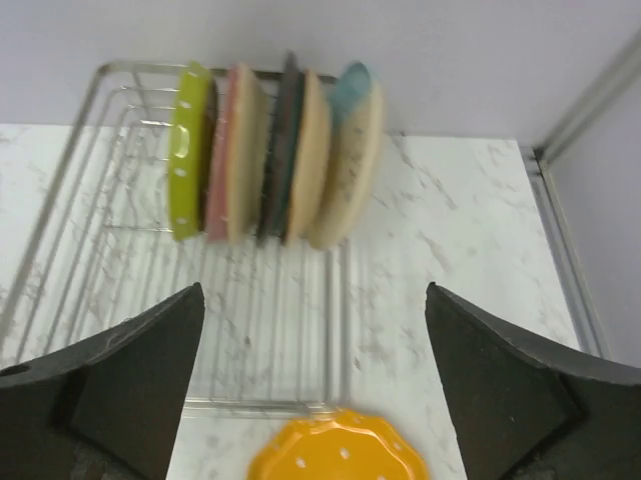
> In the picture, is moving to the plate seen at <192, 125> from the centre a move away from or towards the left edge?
towards
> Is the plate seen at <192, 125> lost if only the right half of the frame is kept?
yes
